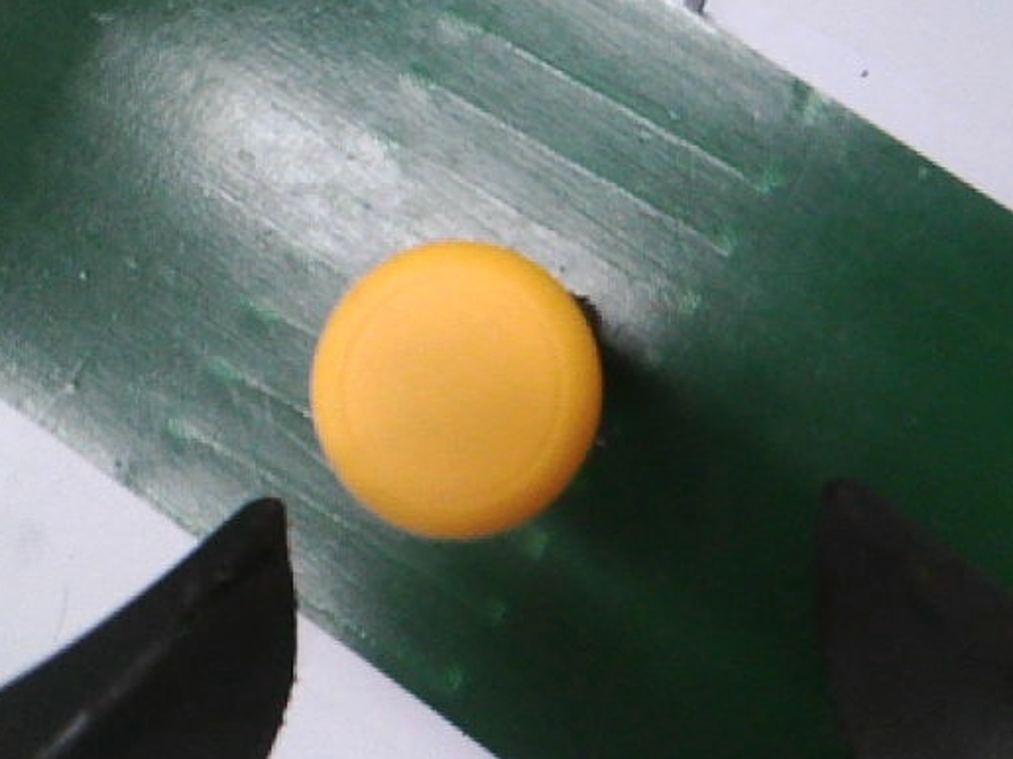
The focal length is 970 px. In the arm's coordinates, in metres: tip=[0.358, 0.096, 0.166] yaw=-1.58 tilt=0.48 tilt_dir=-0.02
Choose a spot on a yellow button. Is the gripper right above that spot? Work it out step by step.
Yellow button: at (457, 382)
Spot straight below the gripper: (569, 508)
Error right in the picture ~ -0.014 m
Error up in the picture ~ 0.022 m
Picture right, in the arm's axes = (cos(yaw), sin(yaw)) = (cos(-1.58), sin(-1.58)) = (-0.009, -1.000)
Picture up, in the arm's axes = (-sin(yaw), cos(yaw)) = (1.000, -0.009)
Move = error right * picture right + error up * picture up = -0.014 * (-0.009, -1.000) + 0.022 * (1.000, -0.009) = (0.022, 0.014) m
New position = tip + move = (0.358, 0.096) + (0.022, 0.014) = (0.380, 0.110) m
Length of the move = sqrt(0.022**2 + 0.014**2) = 0.026 m
Lined up (within 0.02 m)? 0.026 >= 0.02, so no
